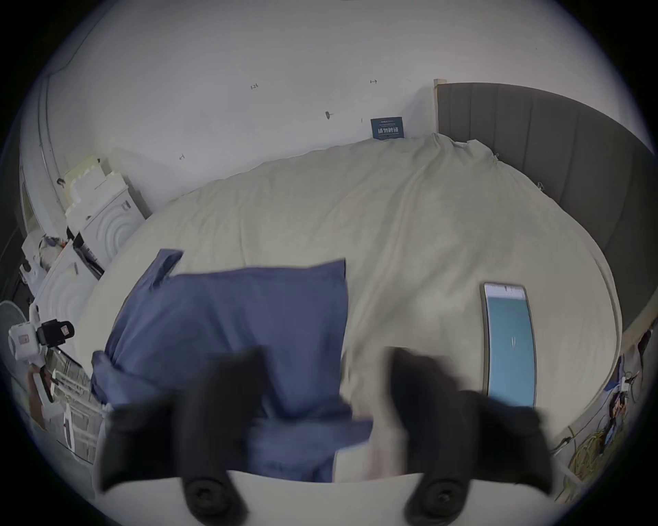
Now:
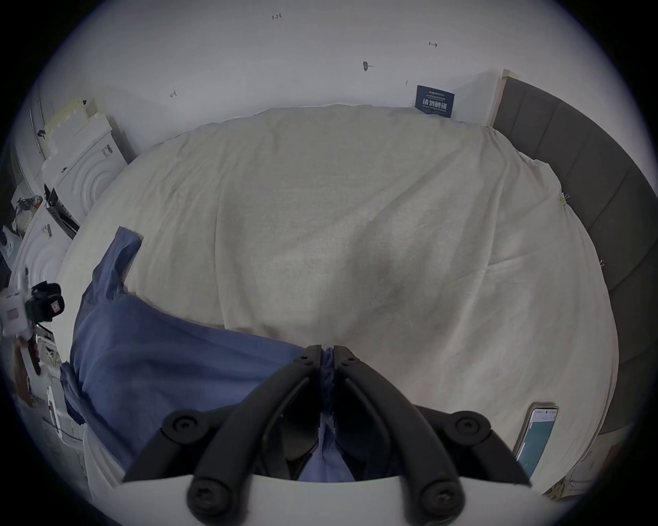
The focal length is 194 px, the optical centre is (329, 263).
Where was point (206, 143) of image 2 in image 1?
[219, 192]
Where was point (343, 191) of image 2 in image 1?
[314, 199]
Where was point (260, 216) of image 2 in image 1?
[267, 221]
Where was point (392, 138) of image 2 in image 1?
[349, 164]
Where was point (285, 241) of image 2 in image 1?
[283, 227]
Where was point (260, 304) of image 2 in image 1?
[271, 255]
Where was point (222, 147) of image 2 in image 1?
[233, 193]
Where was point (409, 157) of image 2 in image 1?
[358, 172]
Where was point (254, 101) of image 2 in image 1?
[249, 157]
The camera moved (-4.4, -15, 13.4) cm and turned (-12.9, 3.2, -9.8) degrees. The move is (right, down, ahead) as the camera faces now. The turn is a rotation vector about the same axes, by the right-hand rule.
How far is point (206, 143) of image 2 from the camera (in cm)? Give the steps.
Match in image 1: (219, 192)
Lens distortion: too large to triangulate
Depth by eye ~ 47.8 cm
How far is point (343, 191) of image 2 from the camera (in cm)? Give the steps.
Match in image 1: (314, 199)
Lens distortion: small
Without the rotation = (314, 199) rotated by (12.9, -3.2, 9.8) degrees = (317, 143)
Shift in y = 143 - 191 = -48 px
Pixels from centre = 143 - 263 = -120 px
Depth = (focal length * move down - pixels from centre * move ahead) / shift = (194 * (-15) - (-120) * 13.4) / (-48) = (-2910 - (-1608)) / (-48) = -1302 / (-48) = 27.1 cm
